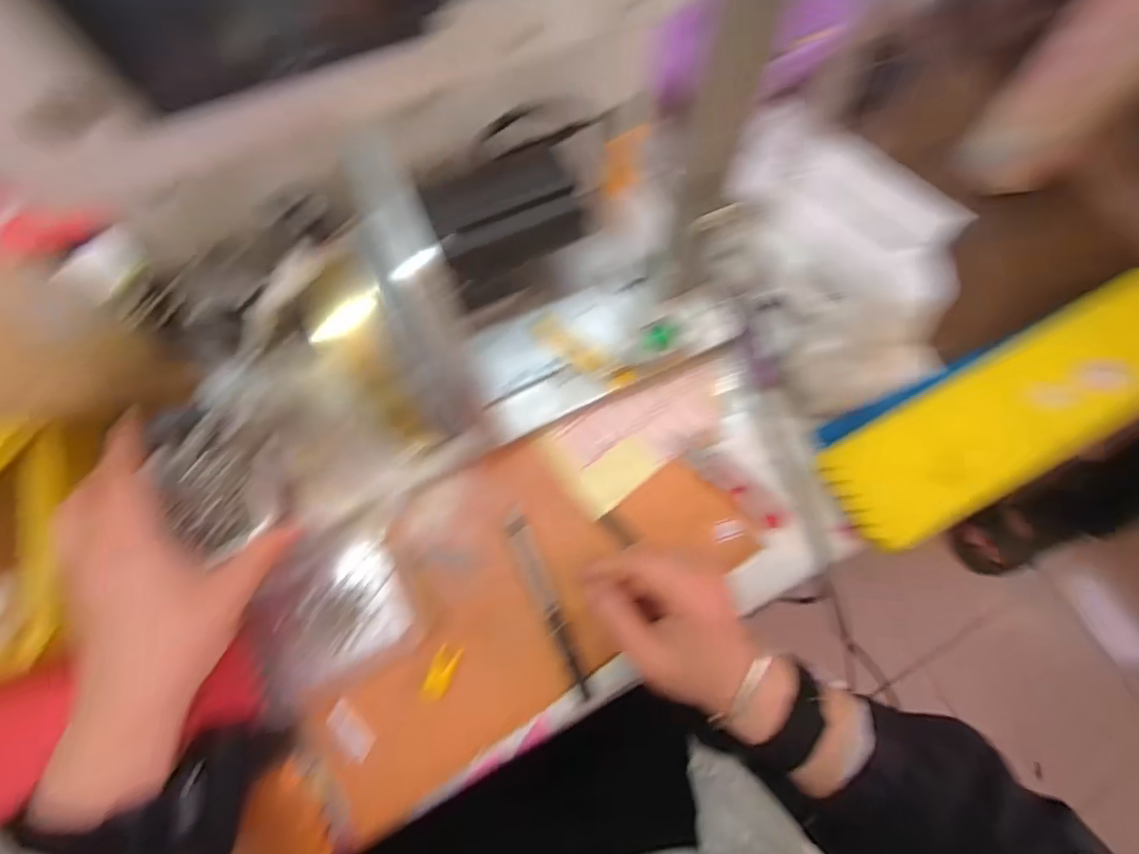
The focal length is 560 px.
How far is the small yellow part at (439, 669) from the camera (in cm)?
37.1
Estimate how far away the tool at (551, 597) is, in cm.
39.1
